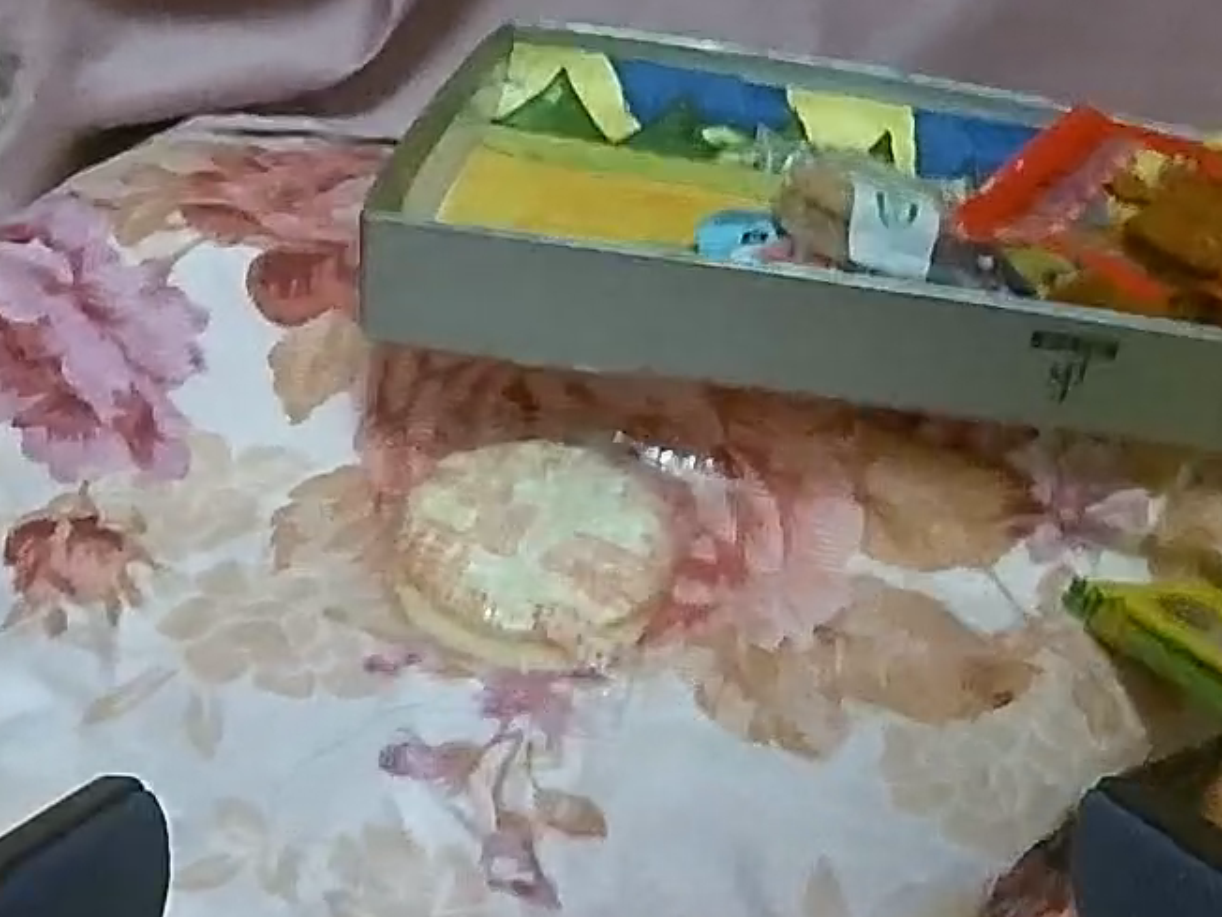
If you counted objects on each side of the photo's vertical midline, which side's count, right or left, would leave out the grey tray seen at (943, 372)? Left
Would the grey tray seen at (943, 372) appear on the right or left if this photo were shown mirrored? Left
